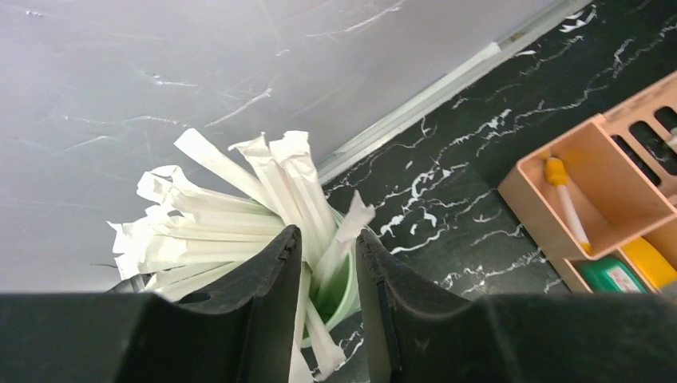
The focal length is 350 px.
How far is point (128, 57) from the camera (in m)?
0.189
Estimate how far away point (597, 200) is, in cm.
30.1
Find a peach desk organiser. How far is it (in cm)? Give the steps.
Location: (626, 211)
Endpoints: (582, 123), (658, 250)
Size in the image = √((658 - 582)² + (250 - 123)²) = 148 px
Real size ≈ 11.2 cm
Distance from the camera = focal length · real size / size in the image = 350 · 11.2 / 148 = 26.5 cm
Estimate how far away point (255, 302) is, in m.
0.071
